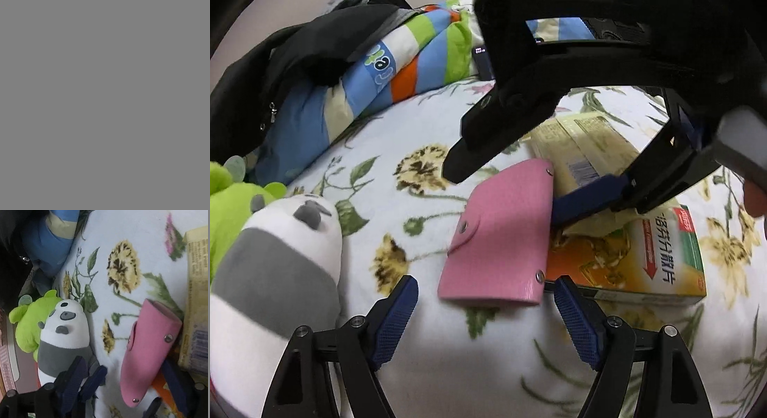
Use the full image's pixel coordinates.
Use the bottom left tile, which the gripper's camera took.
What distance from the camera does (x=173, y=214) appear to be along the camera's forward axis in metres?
0.111

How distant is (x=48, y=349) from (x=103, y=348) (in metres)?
0.097

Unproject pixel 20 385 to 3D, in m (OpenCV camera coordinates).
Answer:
(-0.634, 0.498, 0.802)

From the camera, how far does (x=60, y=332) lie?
22.4cm

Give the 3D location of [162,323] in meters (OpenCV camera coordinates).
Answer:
(0.043, 0.007, 0.097)

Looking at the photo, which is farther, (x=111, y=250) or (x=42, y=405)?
(x=111, y=250)

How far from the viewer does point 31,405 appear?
6.5 cm

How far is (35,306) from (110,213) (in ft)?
0.824

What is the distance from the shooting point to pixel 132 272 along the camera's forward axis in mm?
176

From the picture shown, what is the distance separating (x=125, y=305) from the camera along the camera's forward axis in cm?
18.7

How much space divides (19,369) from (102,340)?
3.067 feet

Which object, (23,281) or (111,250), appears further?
(23,281)

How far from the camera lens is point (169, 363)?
0.095m

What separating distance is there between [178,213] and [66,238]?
288 millimetres

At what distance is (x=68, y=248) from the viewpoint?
361 millimetres

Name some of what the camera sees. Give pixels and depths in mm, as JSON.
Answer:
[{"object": "green plush toy", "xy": [31, 321], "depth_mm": 292}]

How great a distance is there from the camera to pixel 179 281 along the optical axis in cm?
11.8

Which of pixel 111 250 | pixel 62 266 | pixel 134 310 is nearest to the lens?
pixel 134 310
